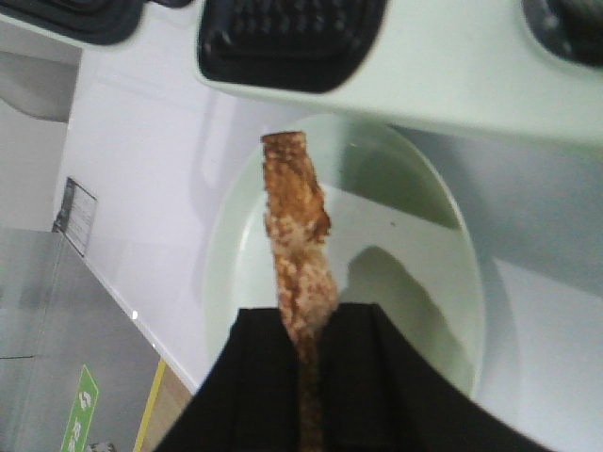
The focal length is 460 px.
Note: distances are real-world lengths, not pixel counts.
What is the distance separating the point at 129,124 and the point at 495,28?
431mm

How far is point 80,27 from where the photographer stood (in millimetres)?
255

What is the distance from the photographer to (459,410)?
3.25 inches

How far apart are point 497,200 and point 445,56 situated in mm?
68

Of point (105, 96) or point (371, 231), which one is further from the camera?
point (105, 96)

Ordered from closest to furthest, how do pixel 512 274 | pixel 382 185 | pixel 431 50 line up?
pixel 431 50
pixel 512 274
pixel 382 185

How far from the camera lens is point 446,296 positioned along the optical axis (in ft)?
0.63

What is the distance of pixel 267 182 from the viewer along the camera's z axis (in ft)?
0.42

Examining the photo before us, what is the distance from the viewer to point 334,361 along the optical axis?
103 millimetres

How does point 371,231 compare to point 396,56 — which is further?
point 371,231

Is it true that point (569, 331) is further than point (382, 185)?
No

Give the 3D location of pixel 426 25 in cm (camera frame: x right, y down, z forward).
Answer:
(4.1, -6.1, 15.0)

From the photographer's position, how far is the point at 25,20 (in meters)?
0.24

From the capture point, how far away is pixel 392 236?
0.708 feet

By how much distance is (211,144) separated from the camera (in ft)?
1.19

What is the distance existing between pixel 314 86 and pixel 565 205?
10.3cm

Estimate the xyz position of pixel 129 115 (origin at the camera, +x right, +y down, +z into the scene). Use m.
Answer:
(-0.180, -0.106, 0.495)

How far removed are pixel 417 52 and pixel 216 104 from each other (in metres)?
0.24

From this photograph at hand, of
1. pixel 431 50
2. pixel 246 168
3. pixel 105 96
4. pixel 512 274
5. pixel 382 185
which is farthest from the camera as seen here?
pixel 105 96

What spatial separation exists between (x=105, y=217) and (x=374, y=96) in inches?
16.71

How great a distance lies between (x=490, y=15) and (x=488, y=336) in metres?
0.12

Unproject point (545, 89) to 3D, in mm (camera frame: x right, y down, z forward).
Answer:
(64, -32, 121)

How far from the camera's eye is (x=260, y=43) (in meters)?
0.22
